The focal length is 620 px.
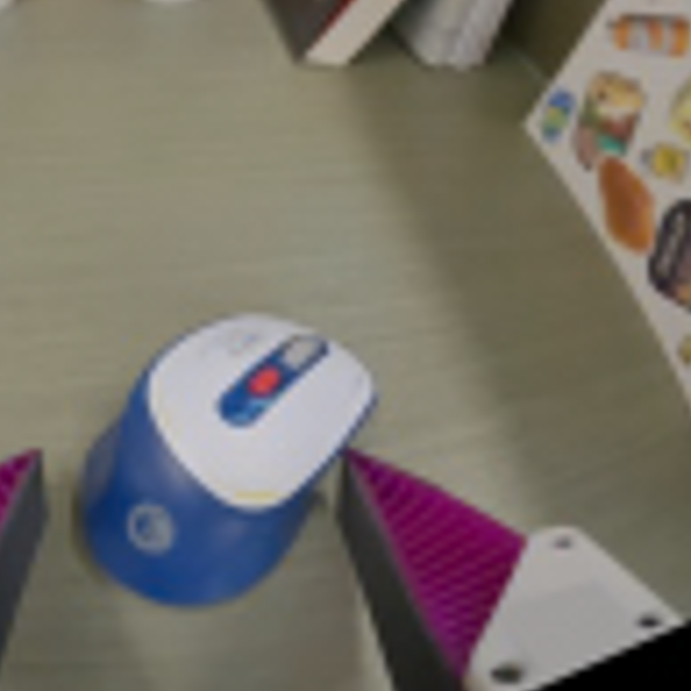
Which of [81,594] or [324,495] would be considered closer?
[81,594]

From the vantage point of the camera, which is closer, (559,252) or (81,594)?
(81,594)

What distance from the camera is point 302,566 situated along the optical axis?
199 mm

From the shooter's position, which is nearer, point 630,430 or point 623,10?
point 630,430

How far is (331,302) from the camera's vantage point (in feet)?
0.858

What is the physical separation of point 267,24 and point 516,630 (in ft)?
1.332

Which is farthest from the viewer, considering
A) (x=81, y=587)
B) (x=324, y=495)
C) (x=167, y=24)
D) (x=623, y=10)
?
(x=167, y=24)

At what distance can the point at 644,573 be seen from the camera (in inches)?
8.46

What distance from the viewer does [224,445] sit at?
0.149 m

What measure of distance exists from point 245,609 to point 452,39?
34.8cm

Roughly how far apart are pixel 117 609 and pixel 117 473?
55 mm

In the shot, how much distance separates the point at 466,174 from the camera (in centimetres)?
32.7

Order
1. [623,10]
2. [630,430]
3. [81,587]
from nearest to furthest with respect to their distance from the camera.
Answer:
[81,587] → [630,430] → [623,10]

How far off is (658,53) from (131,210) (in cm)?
28.7

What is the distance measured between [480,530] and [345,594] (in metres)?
0.086

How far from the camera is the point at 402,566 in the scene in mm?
115

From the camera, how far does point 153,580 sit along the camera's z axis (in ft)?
0.540

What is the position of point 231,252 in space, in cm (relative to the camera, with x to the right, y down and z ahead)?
(-4.9, -4.0, 26.8)

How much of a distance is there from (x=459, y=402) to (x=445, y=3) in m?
0.258

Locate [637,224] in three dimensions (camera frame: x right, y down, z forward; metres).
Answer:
(0.156, -0.053, 0.295)

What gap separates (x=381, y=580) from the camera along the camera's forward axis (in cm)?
12.5

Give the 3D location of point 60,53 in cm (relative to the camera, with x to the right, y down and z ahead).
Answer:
(-17.7, -18.5, 33.5)

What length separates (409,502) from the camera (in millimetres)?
143
